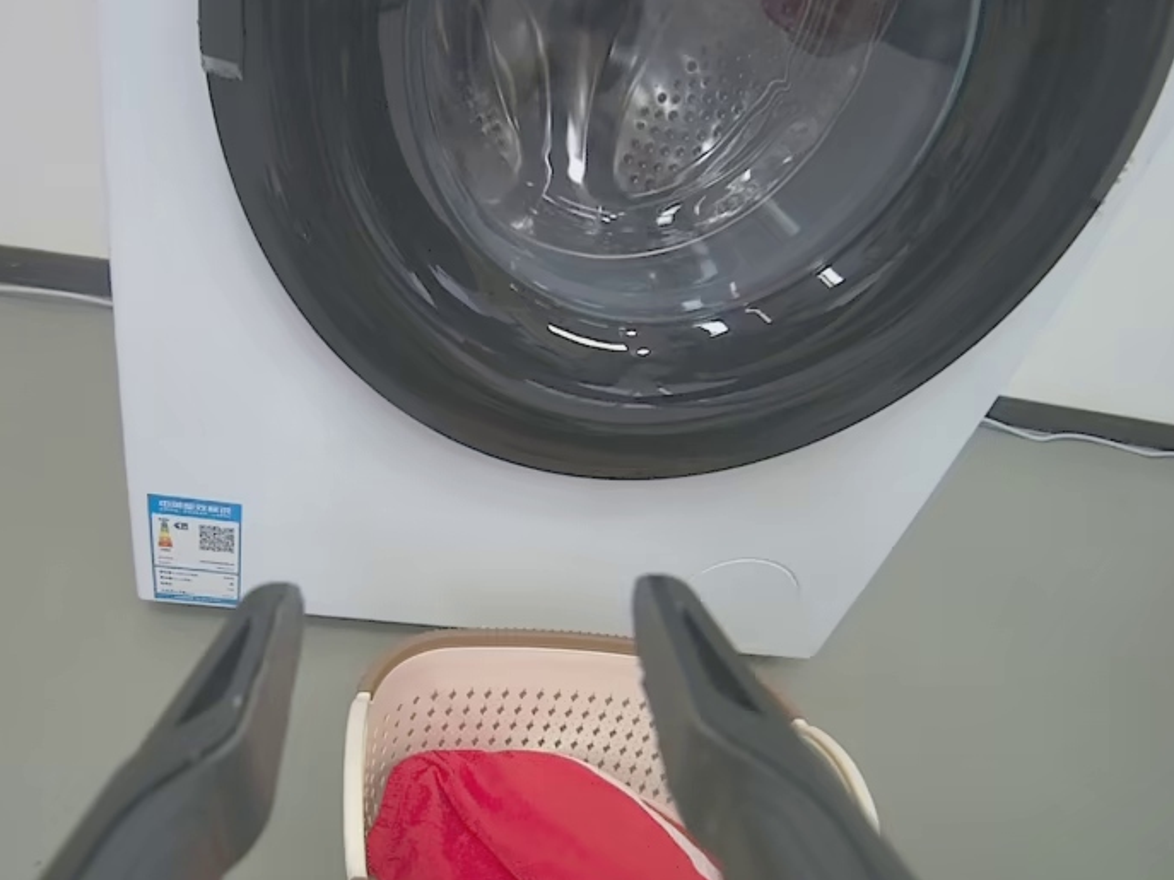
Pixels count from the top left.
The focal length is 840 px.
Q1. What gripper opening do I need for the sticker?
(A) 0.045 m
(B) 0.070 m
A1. B

